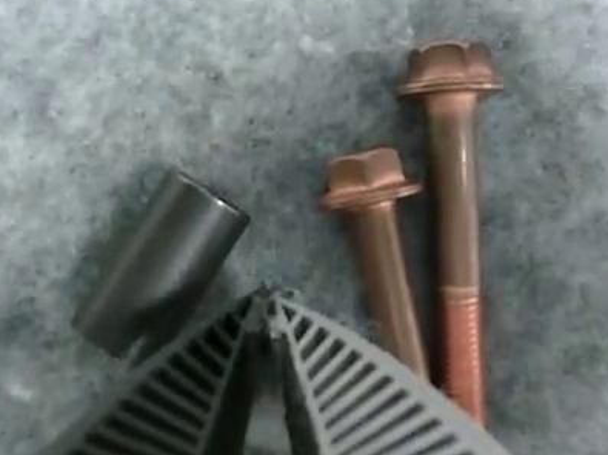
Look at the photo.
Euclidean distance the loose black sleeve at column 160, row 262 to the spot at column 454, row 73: 6.3 cm
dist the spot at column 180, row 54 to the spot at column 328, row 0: 3.1 cm
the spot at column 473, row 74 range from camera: 12.6 cm
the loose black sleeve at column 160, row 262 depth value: 12.1 cm
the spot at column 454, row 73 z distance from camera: 12.6 cm
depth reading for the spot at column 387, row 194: 12.4 cm
